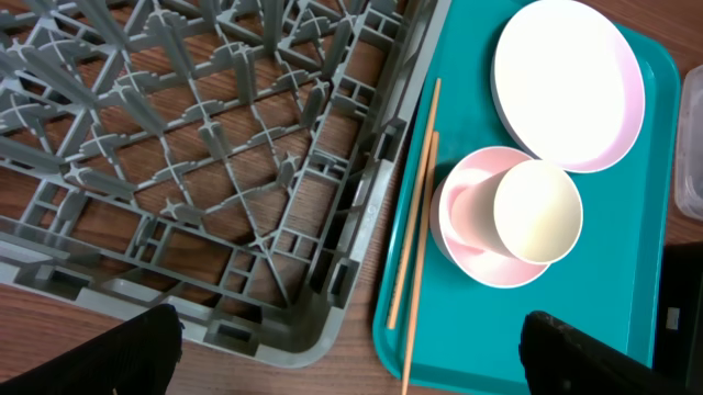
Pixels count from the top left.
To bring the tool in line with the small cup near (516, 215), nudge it right.
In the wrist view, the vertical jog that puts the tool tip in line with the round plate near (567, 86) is 0.014 m up.
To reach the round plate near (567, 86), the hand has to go right.
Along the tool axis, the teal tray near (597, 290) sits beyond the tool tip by 0.222 m.
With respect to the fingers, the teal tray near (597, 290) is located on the right.
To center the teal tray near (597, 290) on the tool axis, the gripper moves 0.257 m right and 0.178 m down.
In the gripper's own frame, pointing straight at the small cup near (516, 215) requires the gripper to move down.
